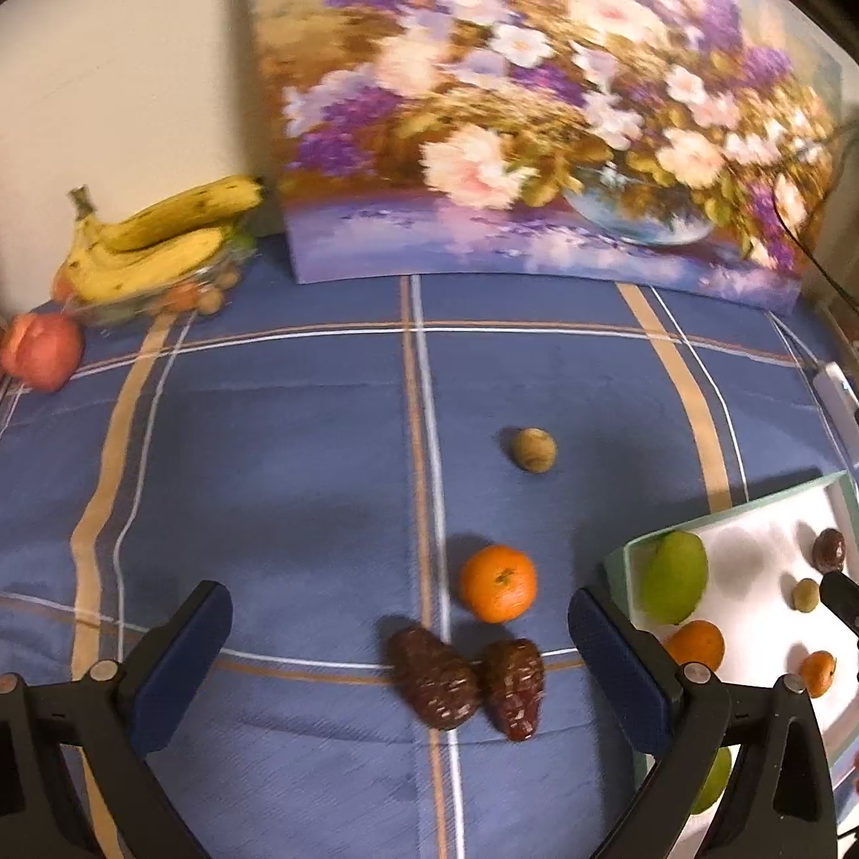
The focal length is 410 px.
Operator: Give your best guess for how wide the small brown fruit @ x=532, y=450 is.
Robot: 2.6 cm
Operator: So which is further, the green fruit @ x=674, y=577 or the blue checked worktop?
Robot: the blue checked worktop
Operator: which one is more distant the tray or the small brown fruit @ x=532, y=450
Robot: the small brown fruit
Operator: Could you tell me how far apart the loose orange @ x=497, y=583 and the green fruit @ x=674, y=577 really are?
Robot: 9.6 cm
